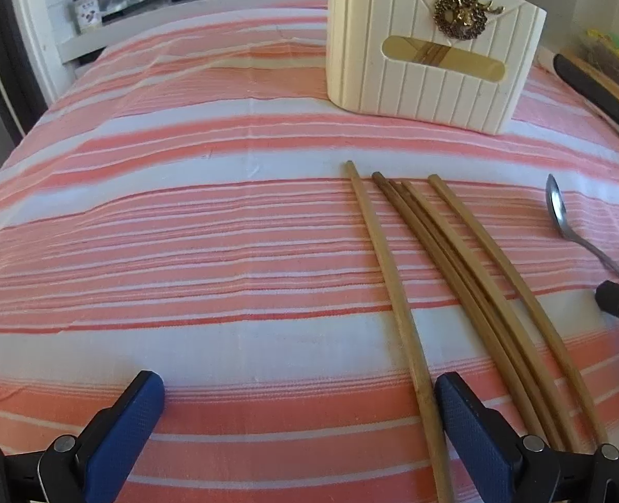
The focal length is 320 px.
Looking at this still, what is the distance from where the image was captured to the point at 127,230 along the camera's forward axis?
0.482 feet

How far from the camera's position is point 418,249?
143 mm

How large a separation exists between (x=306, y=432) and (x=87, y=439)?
6.9cm

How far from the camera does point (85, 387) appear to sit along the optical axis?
0.317 ft

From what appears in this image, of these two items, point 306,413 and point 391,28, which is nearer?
point 306,413

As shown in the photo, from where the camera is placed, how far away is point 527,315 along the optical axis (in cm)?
12.1

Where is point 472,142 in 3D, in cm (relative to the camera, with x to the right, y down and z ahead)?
(12.3, -8.5, 21.0)

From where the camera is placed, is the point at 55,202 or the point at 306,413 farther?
the point at 55,202

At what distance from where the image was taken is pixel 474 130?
221mm

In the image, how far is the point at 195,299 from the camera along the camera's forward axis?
0.406ft

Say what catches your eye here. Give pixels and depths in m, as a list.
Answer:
- steel spoon (561, 223): 0.153 m
- table (145, 252): 0.138 m
- cream ribbed utensil box (424, 46): 0.174 m

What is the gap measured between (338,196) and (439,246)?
2.22 inches

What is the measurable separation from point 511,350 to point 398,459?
0.216 ft

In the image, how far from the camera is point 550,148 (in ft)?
0.743

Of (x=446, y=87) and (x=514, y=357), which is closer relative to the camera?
(x=514, y=357)

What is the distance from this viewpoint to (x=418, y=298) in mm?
127

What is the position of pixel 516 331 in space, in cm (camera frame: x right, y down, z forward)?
(9.0, 3.2, 11.4)

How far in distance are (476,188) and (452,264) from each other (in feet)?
0.229
